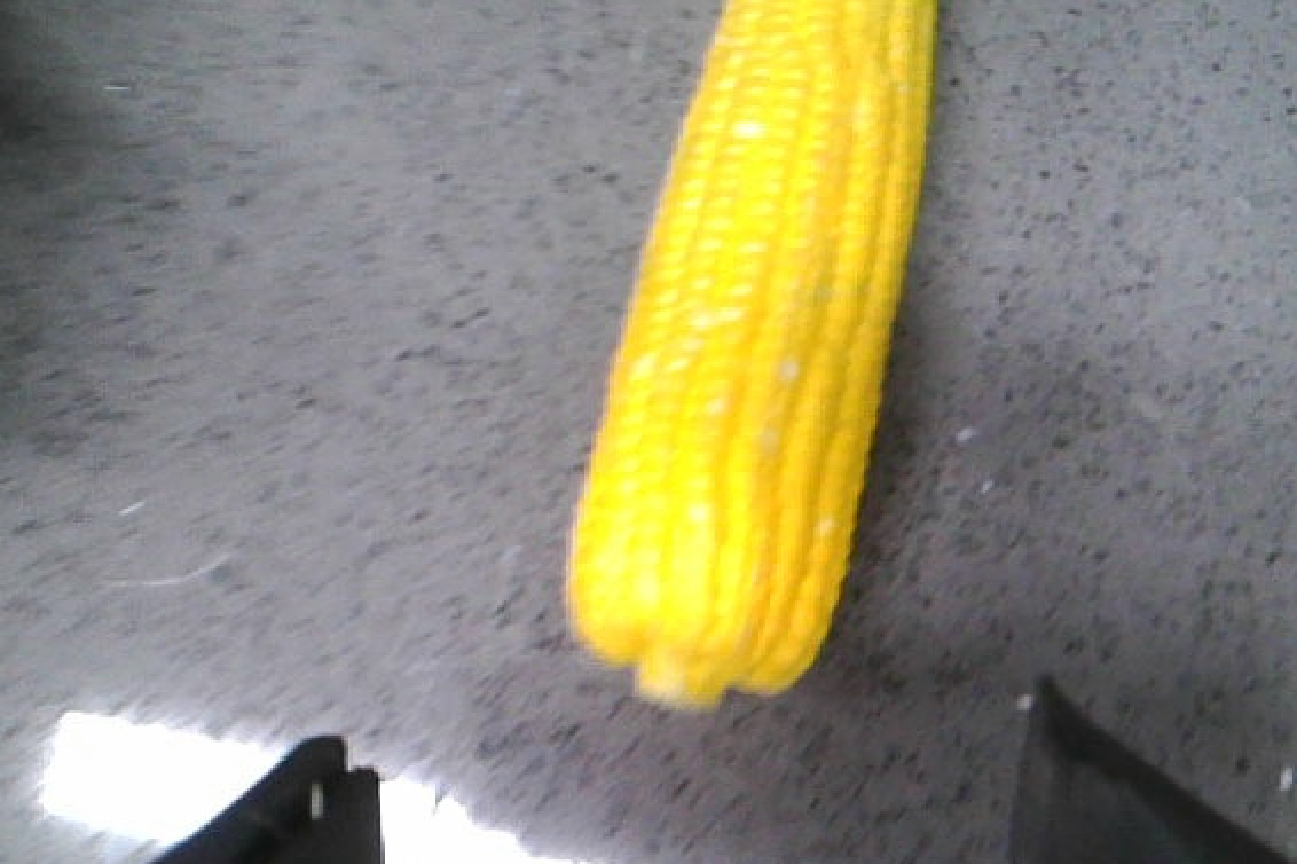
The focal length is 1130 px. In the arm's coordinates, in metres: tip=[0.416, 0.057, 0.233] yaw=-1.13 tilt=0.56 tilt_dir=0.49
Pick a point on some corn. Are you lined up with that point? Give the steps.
Corn: at (716, 514)
Where the gripper would land: (716, 770)
Error right in the image ≈ 0.002 m
Error up in the image ≈ 0.043 m
Image right, in the arm's axes = (cos(yaw), sin(yaw)) = (cos(-1.13), sin(-1.13)) = (0.427, -0.904)
Image up, in the arm's axes = (-sin(yaw), cos(yaw)) = (0.904, 0.427)
Move = error right · image right + error up · image up = 0.002 · (0.427, -0.904) + 0.043 · (0.904, 0.427) = (0.040, 0.017) m
Target = tip + move = (0.416, 0.057) + (0.040, 0.017) = (0.456, 0.074) m
Length of the move = √(0.040² + 0.017²) = 0.043 m
Lined up (within 0.02 m)? 0.043 ≥ 0.02, so no
